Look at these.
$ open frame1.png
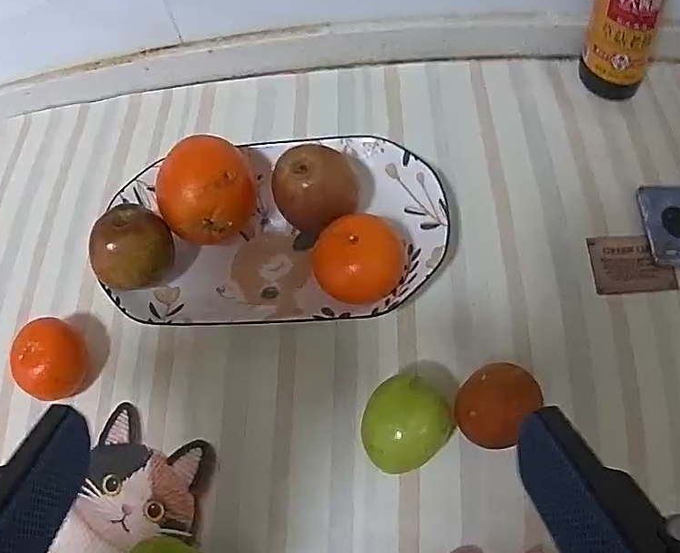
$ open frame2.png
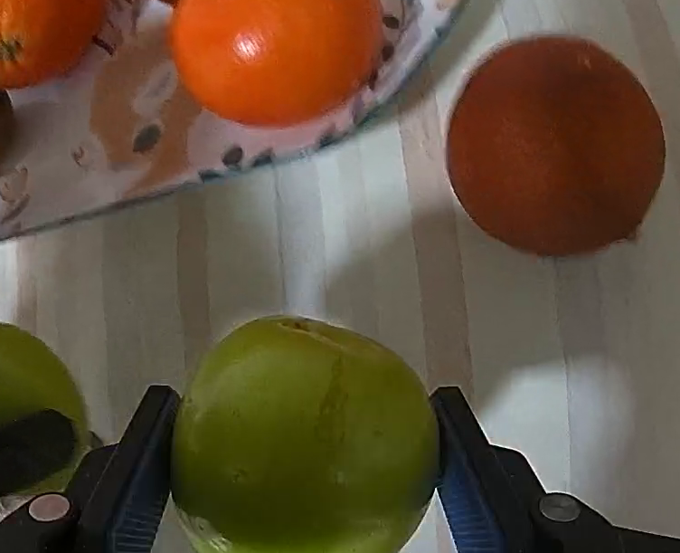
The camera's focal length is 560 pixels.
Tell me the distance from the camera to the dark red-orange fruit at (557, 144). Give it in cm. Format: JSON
{"value_cm": 10.8}
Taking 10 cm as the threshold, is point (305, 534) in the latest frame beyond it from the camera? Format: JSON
{"value": false}
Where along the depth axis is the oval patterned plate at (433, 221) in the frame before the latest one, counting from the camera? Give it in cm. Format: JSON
{"value_cm": 40.5}
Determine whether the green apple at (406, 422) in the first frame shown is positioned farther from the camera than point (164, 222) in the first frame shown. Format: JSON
{"value": false}
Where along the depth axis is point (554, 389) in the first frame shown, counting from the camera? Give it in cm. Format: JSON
{"value_cm": 36.0}
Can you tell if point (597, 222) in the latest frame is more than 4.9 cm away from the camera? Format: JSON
{"value": true}
